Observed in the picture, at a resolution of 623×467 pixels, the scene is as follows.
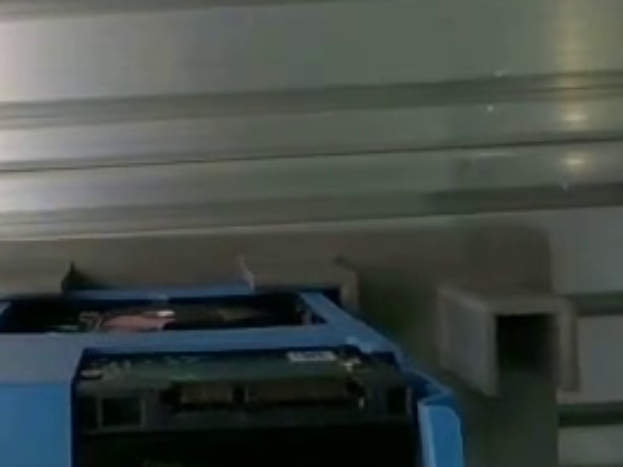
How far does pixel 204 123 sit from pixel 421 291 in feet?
0.32

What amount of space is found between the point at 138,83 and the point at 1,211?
0.07 meters

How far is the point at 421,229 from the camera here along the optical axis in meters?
0.35

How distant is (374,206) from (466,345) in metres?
0.06

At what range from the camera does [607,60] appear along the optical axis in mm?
359

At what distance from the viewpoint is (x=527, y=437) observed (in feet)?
1.18

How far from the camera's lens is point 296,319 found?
0.917 feet

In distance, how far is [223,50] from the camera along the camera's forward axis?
335mm

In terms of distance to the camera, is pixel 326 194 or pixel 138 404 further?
pixel 326 194

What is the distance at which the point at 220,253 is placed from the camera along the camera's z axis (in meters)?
0.34

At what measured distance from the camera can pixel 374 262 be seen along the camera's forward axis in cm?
34.6

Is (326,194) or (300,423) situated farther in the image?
(326,194)

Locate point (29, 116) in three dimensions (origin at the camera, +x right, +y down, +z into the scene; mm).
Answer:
(-101, -42, 325)

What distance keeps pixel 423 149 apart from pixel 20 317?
0.519 ft

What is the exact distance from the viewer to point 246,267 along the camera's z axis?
0.33 meters

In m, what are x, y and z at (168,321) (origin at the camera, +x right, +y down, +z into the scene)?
(-0.040, 0.025, 0.260)

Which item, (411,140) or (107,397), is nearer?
(107,397)

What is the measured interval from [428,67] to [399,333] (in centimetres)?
9.6

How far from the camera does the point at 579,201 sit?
36.2 centimetres

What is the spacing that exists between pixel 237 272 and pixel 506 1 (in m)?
0.14

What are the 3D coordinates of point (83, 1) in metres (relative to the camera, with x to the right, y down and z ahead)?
(-0.082, -0.084, 0.325)
